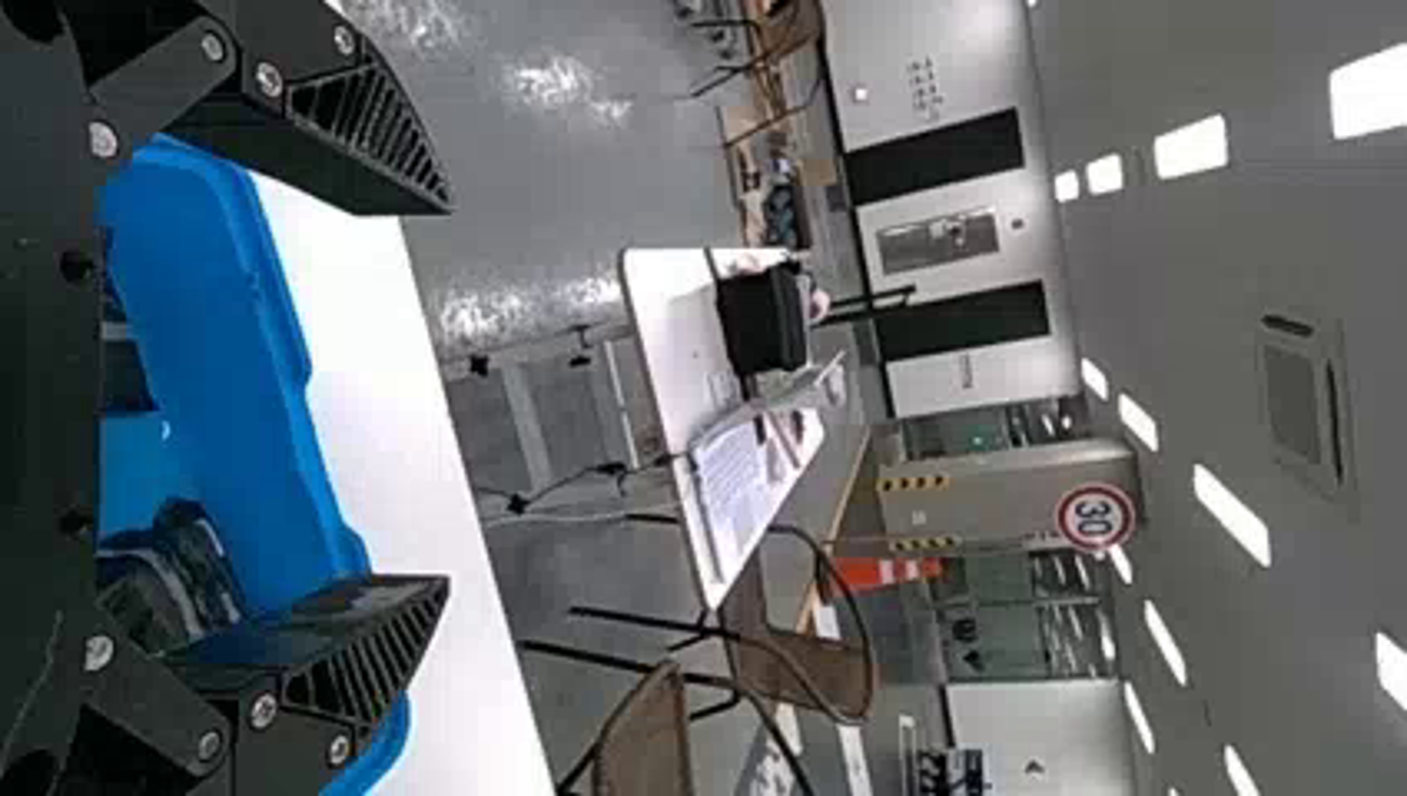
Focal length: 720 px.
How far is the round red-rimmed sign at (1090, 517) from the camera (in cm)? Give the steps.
Actual size ≈ 47.7 cm
Endpoints: (1056, 517), (1136, 517)
Apparent size = 1136 − 1056 = 80 px
Depth = focal length × actual size ÷ apparent size = 720 × 47.7 ÷ 80 = 429.3 cm
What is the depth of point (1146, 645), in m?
7.653
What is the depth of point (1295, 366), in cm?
353.6
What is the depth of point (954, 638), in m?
9.851
